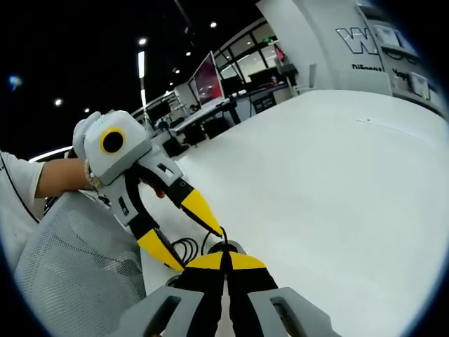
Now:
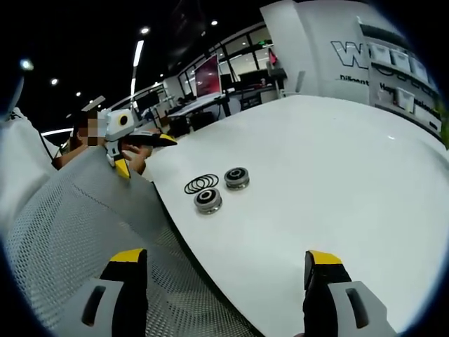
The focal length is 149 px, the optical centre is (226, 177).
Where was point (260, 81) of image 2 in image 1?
[271, 80]
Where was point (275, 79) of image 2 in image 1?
[286, 76]
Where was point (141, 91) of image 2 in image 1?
[153, 101]
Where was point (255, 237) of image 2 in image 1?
out of view
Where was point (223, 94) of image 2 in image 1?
[226, 99]
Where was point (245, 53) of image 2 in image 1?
[252, 53]
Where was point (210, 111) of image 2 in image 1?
[221, 116]
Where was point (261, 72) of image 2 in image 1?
[271, 70]
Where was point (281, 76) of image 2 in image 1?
[292, 72]
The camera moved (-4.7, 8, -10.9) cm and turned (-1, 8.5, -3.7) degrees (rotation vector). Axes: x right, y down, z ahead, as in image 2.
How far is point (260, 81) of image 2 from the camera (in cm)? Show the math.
Same point in image 1: (271, 80)
Lens distortion: too large to triangulate
Depth by eye ≈ 212.3 cm
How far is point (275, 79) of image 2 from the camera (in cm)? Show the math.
Same point in image 1: (286, 76)
Lens distortion: too large to triangulate
Depth by eye ≈ 187.3 cm
